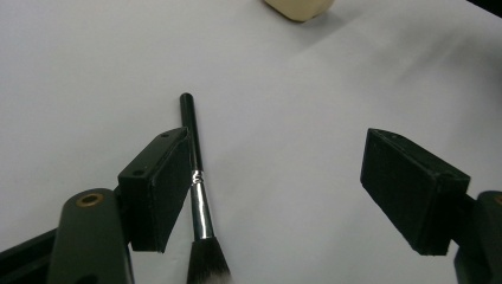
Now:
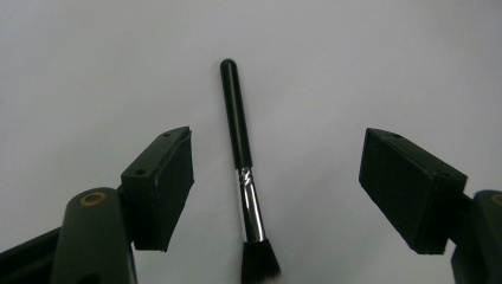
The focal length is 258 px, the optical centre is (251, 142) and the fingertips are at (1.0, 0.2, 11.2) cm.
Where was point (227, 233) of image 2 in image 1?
[177, 239]
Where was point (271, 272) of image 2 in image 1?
[218, 268]
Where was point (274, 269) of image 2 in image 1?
[221, 265]
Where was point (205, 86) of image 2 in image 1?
[165, 112]
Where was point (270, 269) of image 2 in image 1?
[216, 264]
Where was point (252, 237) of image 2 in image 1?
[199, 233]
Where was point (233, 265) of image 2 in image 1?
[180, 272]
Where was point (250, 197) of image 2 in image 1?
[196, 194]
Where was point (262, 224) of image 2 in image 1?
[210, 222]
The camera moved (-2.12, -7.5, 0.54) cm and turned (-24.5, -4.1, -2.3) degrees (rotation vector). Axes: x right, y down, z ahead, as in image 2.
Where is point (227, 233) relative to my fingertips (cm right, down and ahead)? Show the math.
Same point in image 1: (177, 239)
Lens distortion: small
Without the rotation = (177, 239) rotated by (24.5, 4.1, 2.3) degrees = (199, 121)
Parallax in y = 121 - 233 = -112 px
Pixels from centre = 121 - 142 = -21 px
Depth = (focal length × move down - pixels from centre × move ahead) / parallax = (258 × (-7.5) - (-21) × 0.54) / (-112) = (-1935 - (-11.34)) / (-112) = -1923.66 / (-112) = 17.2 cm
Right of the camera = (x - centre x) × depth / focal length = (227 - 251) × 17.2 / 258 = -1.6 cm
Down from the camera = (y - centre y) × depth / focal length = (233 - 142) × 17.2 / 258 = 6.1 cm
From the fingertips = (right, down, depth) - fingertips = (-1.6, 6.1, 17.2) - (1.0, 0.2, 11.2) = (-2.6, 5.9, 6.0) cm
Is that point where the fingertips would close? no
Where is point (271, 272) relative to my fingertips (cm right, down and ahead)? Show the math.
Same point in image 1: (218, 268)
Lens distortion: small
Without the rotation = (218, 268) rotated by (24.5, 4.1, 2.3) degrees = (237, 148)
Parallax in y = 148 - 272 = -124 px
Pixels from centre = 148 - 142 = 6 px
Depth = (focal length × move down - pixels from centre × move ahead) / parallax = (258 × (-7.5) - 6 × 0.54) / (-124) = (-1935 - 3.24) / (-124) = -1938.24 / (-124) = 15.6 cm
Right of the camera ≈ 1.3 cm
Down from the camera ≈ 8.0 cm
From the fingertips = (right, down, depth) - fingertips = (1.3, 8.0, 15.6) - (1.0, 0.2, 11.2) = (0.3, 7.8, 4.4) cm
Is that point where the fingertips would close? no
